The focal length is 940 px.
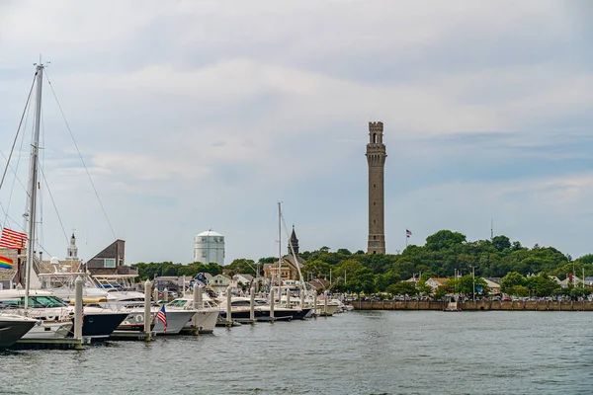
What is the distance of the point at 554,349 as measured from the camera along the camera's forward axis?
7362cm

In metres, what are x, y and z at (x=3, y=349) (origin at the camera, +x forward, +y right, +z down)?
(60.91, -19.04, 9.86)

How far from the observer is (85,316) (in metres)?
65.8

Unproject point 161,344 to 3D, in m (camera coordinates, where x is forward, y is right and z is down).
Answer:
(71.00, -10.22, 11.12)

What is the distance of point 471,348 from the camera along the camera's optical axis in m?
74.2

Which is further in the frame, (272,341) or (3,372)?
(272,341)

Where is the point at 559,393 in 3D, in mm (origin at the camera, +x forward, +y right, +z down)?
(46781, 13146, 9791)

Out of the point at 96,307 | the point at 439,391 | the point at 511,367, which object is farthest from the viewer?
the point at 96,307

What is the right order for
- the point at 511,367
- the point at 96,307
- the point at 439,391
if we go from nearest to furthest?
the point at 439,391, the point at 511,367, the point at 96,307

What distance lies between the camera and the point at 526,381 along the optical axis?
169 ft

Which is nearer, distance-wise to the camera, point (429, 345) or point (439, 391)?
point (439, 391)

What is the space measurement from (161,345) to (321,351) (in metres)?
12.0

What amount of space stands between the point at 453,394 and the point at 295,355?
20.5 metres

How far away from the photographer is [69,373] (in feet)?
171

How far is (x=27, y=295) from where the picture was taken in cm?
6431

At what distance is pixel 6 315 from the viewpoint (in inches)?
2352

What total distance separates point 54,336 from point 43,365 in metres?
8.34

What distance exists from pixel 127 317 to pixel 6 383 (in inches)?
1040

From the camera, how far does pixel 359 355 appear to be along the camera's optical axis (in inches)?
2648

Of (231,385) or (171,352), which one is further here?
(171,352)

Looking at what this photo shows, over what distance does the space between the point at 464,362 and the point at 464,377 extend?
850 centimetres

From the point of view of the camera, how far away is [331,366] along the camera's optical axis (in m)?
58.5

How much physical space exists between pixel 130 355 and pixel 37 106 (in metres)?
19.1
